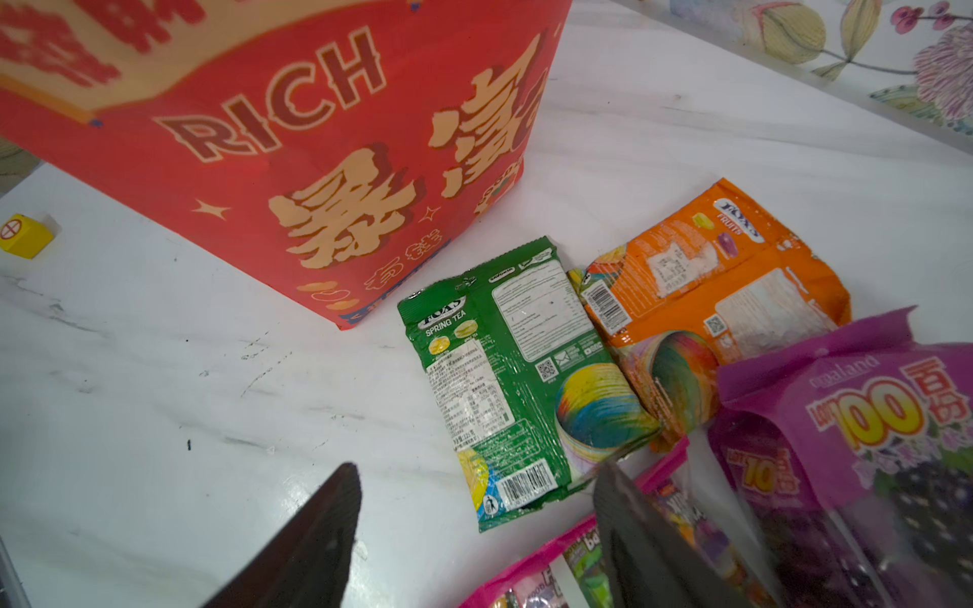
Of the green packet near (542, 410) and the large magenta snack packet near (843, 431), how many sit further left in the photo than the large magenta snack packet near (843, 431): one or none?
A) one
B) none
A)
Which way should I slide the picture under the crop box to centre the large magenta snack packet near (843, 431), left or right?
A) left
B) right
A)
